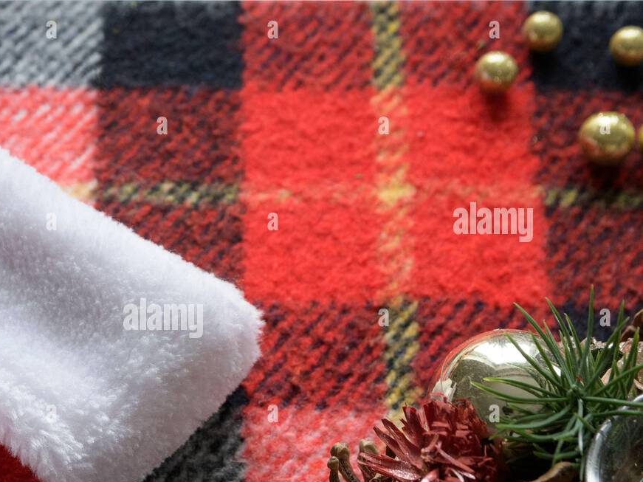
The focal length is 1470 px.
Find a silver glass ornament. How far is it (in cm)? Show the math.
Position in the image: (486, 366)
Endpoints: (444, 396), (534, 342)
Span in pixels = √((534 - 444)² + (396 - 342)²) = 105 px
True span ≈ 2.3 cm
Depth = focal length · true span / span in pixels = 1470 · 2.3 / 105 = 32.2 cm
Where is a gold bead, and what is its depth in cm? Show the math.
Position in the image: (607, 137)
Endpoints: (579, 145), (634, 130)
Span in pixels = √((634 - 579)² + (145 - 130)²) = 57 px
True span ≈ 1.6 cm
Depth = focal length · true span / span in pixels = 1470 · 1.6 / 57 = 41.3 cm
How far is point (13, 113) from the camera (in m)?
0.424
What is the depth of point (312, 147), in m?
0.417
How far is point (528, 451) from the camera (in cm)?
30.8
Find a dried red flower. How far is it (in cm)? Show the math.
Position in the image: (438, 452)
Endpoints: (360, 454), (500, 460)
Span in pixels = √((500 - 360)² + (460 - 454)²) = 140 px
True span ≈ 2.9 cm
Depth = focal length · true span / span in pixels = 1470 · 2.9 / 140 = 30.4 cm
